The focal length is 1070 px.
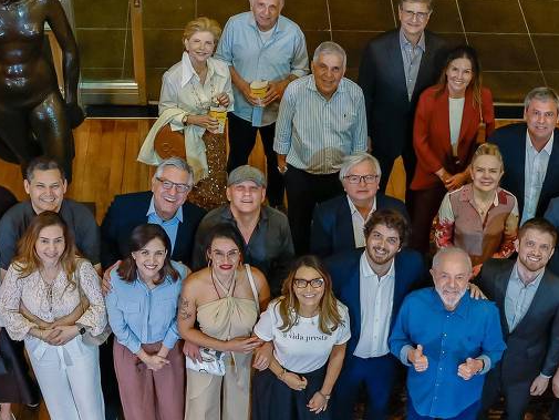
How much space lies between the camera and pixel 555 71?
7.82m

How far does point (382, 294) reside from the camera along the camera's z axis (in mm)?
4515

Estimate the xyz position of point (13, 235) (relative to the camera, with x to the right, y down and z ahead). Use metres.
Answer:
(-1.16, 0.11, 4.65)

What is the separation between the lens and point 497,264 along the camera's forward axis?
4568mm

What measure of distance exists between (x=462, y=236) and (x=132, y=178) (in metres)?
2.51

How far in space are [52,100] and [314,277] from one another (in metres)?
1.91

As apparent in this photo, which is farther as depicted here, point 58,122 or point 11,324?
point 58,122

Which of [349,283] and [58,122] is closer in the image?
[349,283]

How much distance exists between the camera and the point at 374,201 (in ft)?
15.9

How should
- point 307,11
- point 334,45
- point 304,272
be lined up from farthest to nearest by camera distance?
1. point 307,11
2. point 334,45
3. point 304,272

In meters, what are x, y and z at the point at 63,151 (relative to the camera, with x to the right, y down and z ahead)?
(-1.11, -0.30, 5.48)

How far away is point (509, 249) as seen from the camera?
4933mm

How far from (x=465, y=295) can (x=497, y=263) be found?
30cm

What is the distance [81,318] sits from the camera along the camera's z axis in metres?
4.53

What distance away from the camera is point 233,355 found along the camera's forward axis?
15.3ft

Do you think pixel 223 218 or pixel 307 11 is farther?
pixel 307 11

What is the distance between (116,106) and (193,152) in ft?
7.02

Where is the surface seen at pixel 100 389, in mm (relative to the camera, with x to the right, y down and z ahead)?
(-823, 823, 4899)

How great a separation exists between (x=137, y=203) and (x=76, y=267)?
0.47m

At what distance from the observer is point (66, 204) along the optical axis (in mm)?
4684

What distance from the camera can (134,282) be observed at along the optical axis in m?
4.44

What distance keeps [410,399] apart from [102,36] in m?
3.59

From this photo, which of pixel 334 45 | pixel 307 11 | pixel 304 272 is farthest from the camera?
pixel 307 11
